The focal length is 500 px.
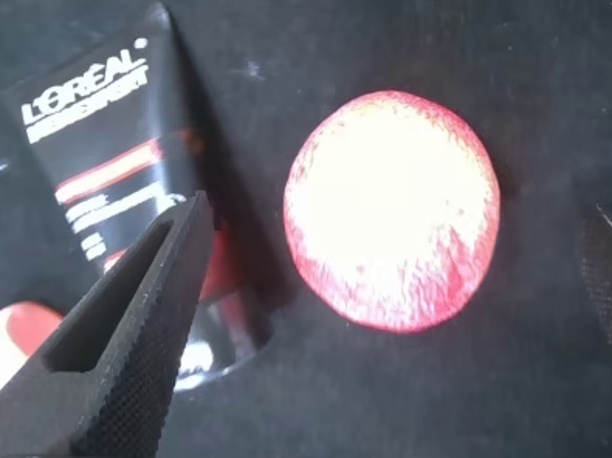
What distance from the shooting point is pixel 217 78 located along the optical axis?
0.18m

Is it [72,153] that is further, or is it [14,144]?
[14,144]

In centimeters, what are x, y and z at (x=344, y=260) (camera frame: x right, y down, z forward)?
(1.1, 0.9, 13.5)

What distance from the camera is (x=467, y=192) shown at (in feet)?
0.42

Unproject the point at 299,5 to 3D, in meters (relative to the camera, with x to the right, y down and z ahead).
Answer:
(-0.002, -0.074, 0.168)

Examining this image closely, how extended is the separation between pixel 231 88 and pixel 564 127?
0.12m

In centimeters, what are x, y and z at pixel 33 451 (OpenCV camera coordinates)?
(-3.5, 2.9, 6.8)

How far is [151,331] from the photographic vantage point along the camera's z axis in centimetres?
9.1

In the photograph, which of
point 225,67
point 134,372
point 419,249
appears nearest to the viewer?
point 134,372

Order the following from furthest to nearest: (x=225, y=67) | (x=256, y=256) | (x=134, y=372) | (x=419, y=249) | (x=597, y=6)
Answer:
(x=256, y=256)
(x=225, y=67)
(x=597, y=6)
(x=419, y=249)
(x=134, y=372)

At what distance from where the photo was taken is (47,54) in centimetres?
19.5

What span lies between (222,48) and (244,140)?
0.03 m

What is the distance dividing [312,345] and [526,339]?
0.305ft

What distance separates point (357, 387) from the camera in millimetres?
232

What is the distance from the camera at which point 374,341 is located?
0.718ft

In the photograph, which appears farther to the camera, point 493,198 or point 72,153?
point 72,153

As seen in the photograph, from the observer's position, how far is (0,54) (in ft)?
0.65

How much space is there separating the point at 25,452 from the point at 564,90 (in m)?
0.17

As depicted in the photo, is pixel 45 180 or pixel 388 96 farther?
pixel 45 180

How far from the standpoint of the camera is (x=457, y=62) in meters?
0.17

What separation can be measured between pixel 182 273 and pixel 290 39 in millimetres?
100

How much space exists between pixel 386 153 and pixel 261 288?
4.24 inches

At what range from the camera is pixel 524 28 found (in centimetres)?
15.6
